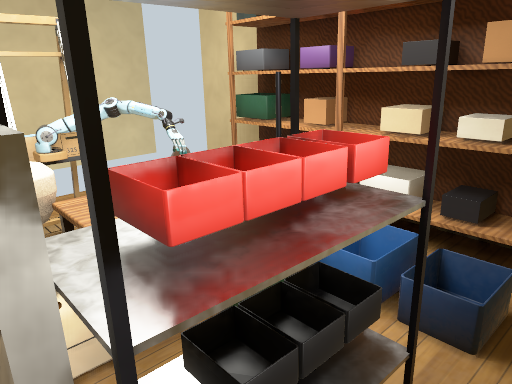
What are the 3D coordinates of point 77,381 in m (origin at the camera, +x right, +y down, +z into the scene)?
(-0.829, 0.880, 1.821)

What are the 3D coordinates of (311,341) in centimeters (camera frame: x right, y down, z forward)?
(16.7, 45.0, 118.0)

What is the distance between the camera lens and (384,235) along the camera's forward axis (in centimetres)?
273.1

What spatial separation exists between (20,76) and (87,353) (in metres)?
4.917

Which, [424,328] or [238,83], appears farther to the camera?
[238,83]

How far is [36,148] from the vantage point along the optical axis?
7.791 ft

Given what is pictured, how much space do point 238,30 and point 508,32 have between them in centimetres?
307.5

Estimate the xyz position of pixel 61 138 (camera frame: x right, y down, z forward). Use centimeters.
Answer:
(-126.7, -34.9, 255.5)

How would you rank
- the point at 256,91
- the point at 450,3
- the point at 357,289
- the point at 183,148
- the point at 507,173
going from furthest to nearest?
the point at 256,91 > the point at 507,173 > the point at 183,148 > the point at 357,289 > the point at 450,3

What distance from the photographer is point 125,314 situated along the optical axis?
567 mm

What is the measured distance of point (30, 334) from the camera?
1.972 feet

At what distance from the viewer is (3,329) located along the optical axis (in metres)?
0.574

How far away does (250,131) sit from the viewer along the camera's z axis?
4.951 m

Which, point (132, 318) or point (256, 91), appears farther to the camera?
point (256, 91)

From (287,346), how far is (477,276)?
64.55 inches

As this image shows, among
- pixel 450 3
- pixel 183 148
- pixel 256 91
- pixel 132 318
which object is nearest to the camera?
pixel 132 318

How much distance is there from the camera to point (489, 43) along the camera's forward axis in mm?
2462

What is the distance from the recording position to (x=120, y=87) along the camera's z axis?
6.454 metres

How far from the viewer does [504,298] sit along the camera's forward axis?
2.072m

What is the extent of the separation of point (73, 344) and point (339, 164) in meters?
1.738

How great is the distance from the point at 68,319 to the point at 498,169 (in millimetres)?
3071

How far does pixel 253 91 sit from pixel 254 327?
384.5cm

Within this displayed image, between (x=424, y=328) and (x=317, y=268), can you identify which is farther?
(x=424, y=328)
